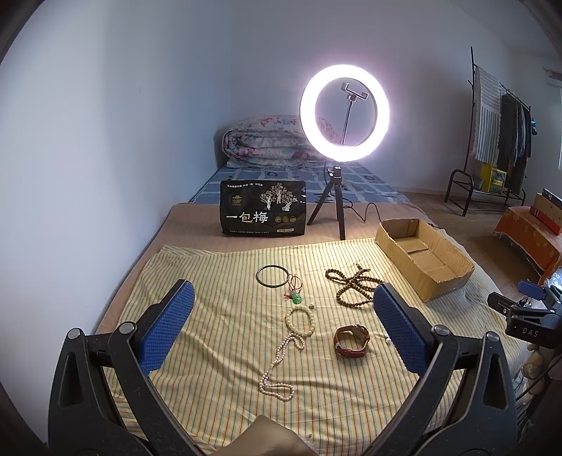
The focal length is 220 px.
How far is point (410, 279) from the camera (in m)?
0.411
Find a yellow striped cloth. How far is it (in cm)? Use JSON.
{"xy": [207, 379], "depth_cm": 24.5}
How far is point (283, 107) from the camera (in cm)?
160.8
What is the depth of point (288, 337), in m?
0.322
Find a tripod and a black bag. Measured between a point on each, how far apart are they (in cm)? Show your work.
Tripod: at (334, 173), depth ≈ 56.7 cm
Black bag: at (254, 208), depth ≈ 58.1 cm
Difference in the image plane ≈ 23.6 cm
Depth difference = 58.1 − 56.7 = 1.4 cm
Total distance = √(difference in the image plane² + depth difference²) = √(23.6² + 1.4²) = 23.6 cm
